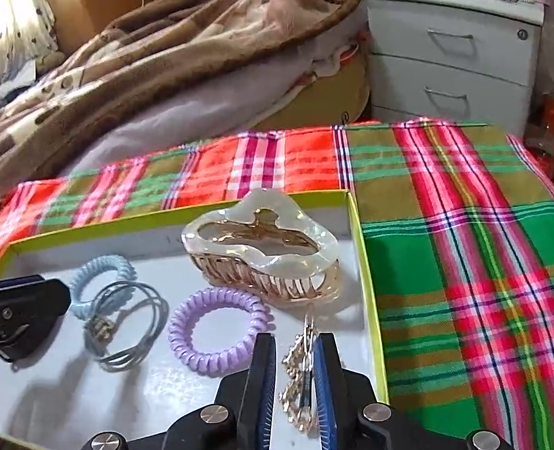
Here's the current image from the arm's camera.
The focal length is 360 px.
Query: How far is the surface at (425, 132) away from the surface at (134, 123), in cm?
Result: 42.0 centimeters
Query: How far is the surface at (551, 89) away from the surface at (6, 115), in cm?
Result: 168.0 centimeters
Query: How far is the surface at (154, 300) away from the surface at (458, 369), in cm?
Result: 17.3 centimeters
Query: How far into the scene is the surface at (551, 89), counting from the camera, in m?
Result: 0.685 meters
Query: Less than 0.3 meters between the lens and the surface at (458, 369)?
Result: yes
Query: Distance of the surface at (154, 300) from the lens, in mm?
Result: 203 millimeters
